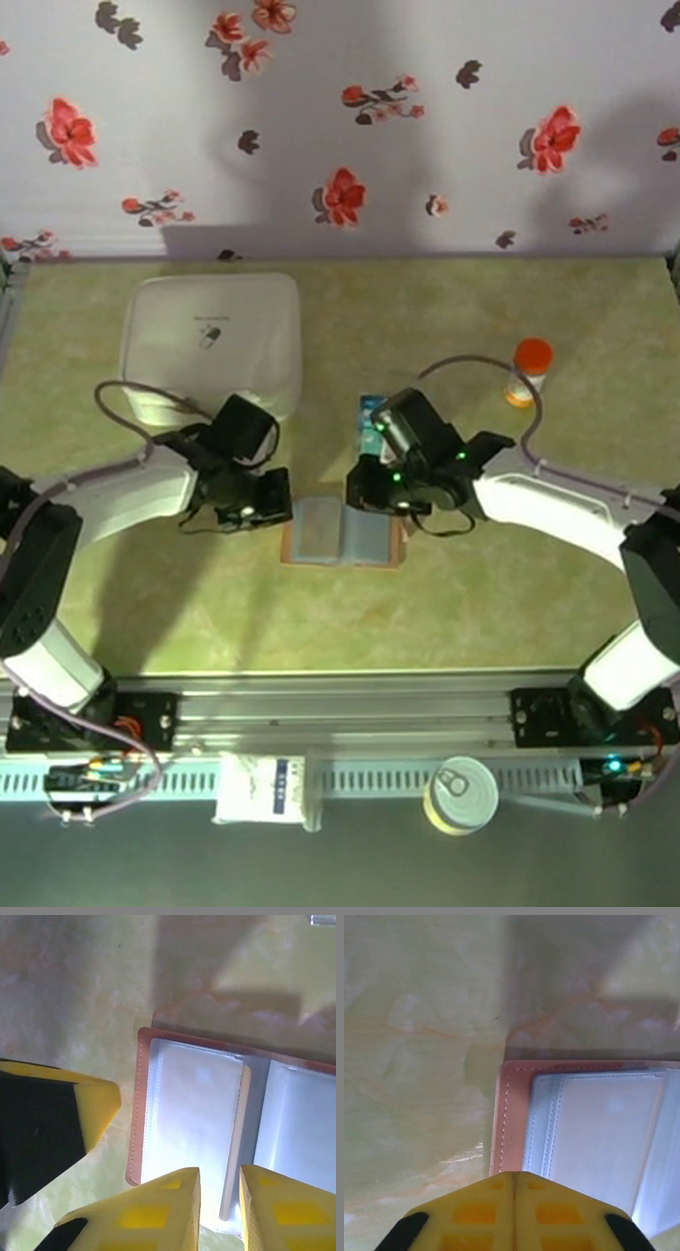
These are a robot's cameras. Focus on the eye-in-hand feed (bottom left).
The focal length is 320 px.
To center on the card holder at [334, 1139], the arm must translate right.
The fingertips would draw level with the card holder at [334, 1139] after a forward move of 39 mm.
